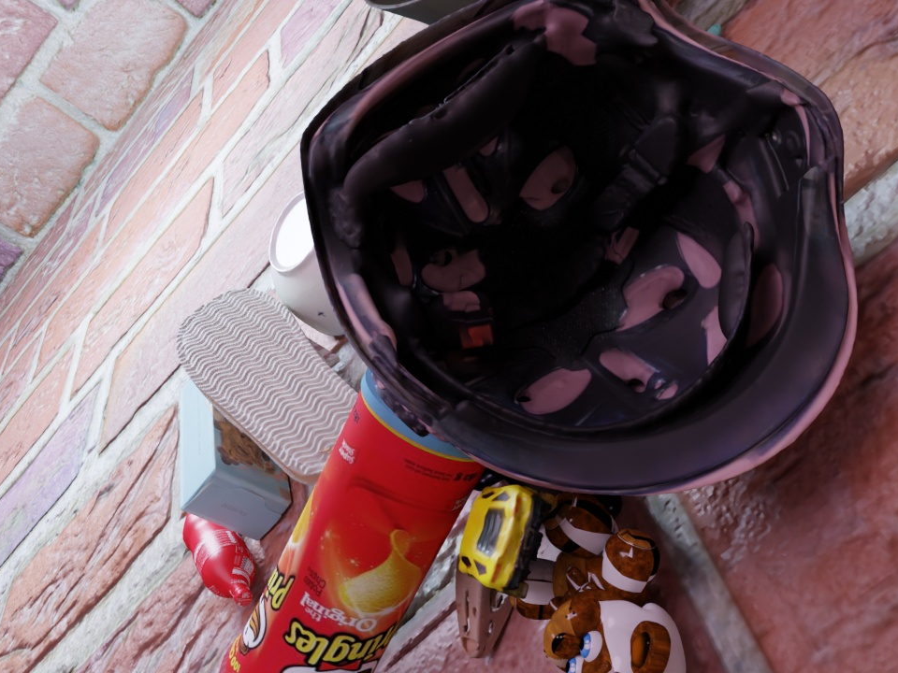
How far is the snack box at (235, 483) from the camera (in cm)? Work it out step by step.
Endpoints: (179, 398), (289, 506)
Physical size ≈ 13.5 cm
Apparent size = √((289 - 179)² + (506 - 398)²) = 154 px
Focal length ≈ 860 px
Depth = focal length · physical size / apparent size = 860 · 13.5 / 154 = 75.4 cm
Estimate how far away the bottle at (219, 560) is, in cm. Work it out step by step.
Endpoints: (199, 517), (244, 606)
Physical size ≈ 8.1 cm
Apparent size = √((244 - 199)² + (606 - 517)²) = 100 px
Depth = focal length · physical size / apparent size = 860 · 8.1 / 100 = 69.7 cm
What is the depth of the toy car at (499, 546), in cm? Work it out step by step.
Endpoints: (519, 484), (486, 588)
Physical size ≈ 5.2 cm
Apparent size = √((519 - 486)² + (588 - 484)²) = 109 px
Depth = focal length · physical size / apparent size = 860 · 5.2 / 109 = 41.0 cm
